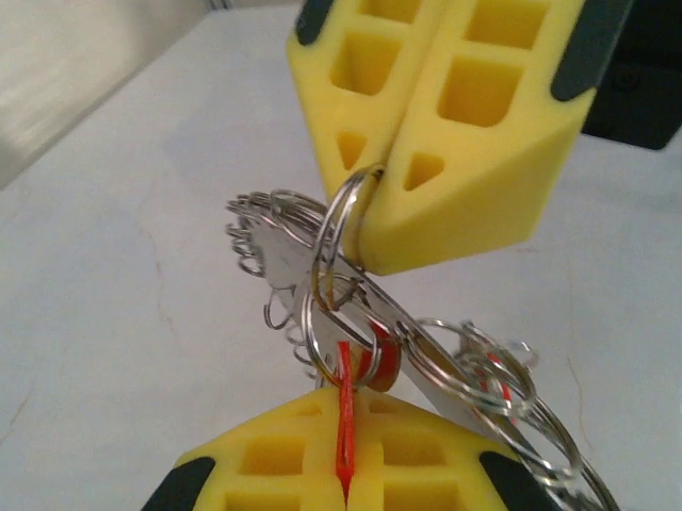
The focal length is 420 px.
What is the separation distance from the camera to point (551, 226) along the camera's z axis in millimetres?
285

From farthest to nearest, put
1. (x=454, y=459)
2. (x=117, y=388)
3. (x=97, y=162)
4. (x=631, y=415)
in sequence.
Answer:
(x=97, y=162)
(x=117, y=388)
(x=631, y=415)
(x=454, y=459)

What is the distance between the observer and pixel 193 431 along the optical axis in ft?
0.83

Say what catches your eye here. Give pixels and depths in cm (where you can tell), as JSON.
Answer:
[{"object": "keyring", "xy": [279, 261]}, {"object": "red tag", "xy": [341, 457], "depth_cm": 6.1}]

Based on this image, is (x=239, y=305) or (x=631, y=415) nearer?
(x=631, y=415)

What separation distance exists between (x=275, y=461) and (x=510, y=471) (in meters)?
0.04

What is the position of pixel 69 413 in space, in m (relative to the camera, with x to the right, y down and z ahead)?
(-0.183, 0.107, 0.280)

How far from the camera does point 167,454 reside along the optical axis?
0.25 m

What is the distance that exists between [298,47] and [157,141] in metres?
0.47

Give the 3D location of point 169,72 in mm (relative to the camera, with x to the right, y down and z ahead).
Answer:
(-250, -265, 606)

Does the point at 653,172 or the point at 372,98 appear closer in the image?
the point at 372,98

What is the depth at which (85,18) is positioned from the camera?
23.25 inches

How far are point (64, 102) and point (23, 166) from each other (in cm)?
10.7

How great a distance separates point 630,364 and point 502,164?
0.22m

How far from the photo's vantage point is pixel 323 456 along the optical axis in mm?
63

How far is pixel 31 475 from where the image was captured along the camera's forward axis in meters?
0.26

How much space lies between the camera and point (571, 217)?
11.25 inches

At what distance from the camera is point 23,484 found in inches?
10.05
